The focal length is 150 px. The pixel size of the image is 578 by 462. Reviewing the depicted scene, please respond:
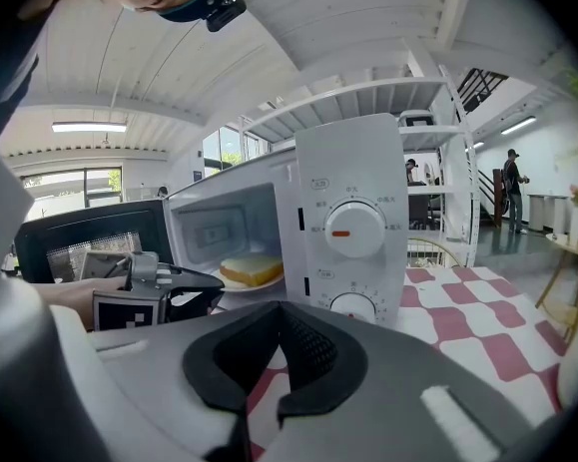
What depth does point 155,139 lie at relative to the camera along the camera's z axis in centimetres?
229.8

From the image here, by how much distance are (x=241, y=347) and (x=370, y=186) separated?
4.96 inches

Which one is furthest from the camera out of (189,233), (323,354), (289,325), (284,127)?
(284,127)

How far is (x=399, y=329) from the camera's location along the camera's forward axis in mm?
179

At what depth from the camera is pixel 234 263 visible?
0.927 ft

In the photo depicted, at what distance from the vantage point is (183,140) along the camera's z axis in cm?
264.4

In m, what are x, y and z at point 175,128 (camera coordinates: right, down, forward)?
(-2.272, -2.082, 2.230)

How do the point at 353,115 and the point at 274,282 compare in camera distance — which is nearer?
the point at 274,282

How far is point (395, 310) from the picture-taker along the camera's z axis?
104 mm

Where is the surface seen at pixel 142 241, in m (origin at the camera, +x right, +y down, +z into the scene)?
(-0.320, 0.025, 0.249)

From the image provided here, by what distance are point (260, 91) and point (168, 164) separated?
2.974 m

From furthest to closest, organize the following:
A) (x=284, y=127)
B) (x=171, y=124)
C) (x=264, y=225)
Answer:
1. (x=171, y=124)
2. (x=284, y=127)
3. (x=264, y=225)

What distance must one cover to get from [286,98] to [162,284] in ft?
10.991

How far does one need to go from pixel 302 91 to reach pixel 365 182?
10.479 feet

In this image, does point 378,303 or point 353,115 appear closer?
point 378,303

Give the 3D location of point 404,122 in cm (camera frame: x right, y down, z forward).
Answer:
(94.3, -87.0, 89.4)

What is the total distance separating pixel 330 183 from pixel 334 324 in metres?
0.093

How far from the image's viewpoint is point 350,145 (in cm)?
9.5

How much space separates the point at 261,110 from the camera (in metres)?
2.608

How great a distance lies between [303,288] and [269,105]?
3.476m

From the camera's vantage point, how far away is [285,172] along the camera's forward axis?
153mm

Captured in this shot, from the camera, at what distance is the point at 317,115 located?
1276 mm

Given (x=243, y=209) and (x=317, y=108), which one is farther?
(x=317, y=108)
